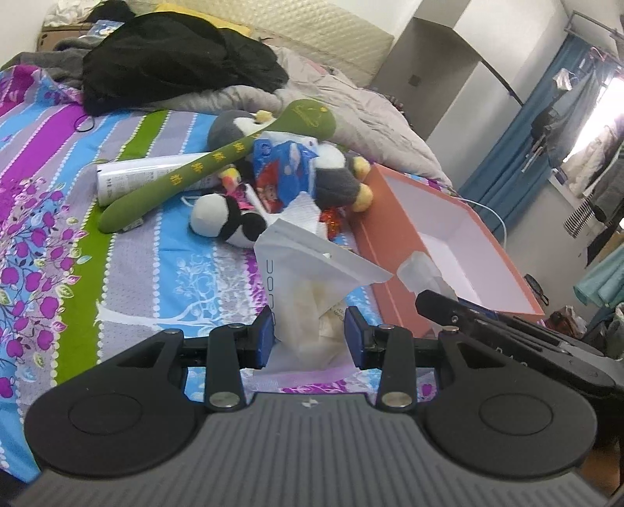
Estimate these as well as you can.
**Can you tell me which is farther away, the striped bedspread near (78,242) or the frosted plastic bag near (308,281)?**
striped bedspread

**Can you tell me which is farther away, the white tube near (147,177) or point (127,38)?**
point (127,38)

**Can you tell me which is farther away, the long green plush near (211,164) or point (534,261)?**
point (534,261)

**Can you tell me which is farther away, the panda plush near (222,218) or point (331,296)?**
panda plush near (222,218)

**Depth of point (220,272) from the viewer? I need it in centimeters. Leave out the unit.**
35.2

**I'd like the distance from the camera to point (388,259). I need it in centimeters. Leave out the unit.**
44.0

